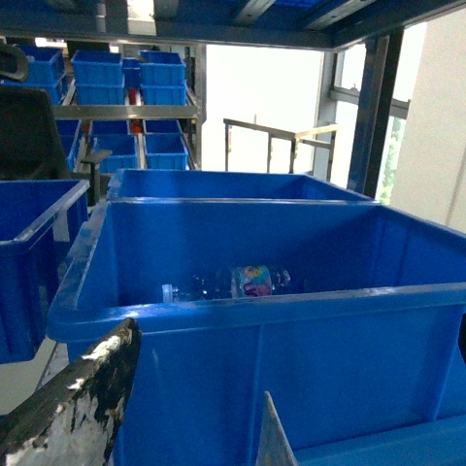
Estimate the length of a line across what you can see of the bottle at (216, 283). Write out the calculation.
Real span ≈ 20.2 cm
Edge pixels: (163, 288), (290, 278)
Span in pixels = √((290 − 163)² + (288 − 278)²) = 127 px
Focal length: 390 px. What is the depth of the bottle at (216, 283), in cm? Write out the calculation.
Distance from the camera = focal length × real span ÷ span in pixels = 390 × 20.2 ÷ 127 = 62.0 cm
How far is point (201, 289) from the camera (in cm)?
62.6
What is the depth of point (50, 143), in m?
1.650
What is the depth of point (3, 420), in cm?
6.6
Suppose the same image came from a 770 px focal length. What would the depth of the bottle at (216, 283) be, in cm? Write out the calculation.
Distance from the camera = focal length × real span ÷ span in pixels = 770 × 20.2 ÷ 127 = 122.5 cm
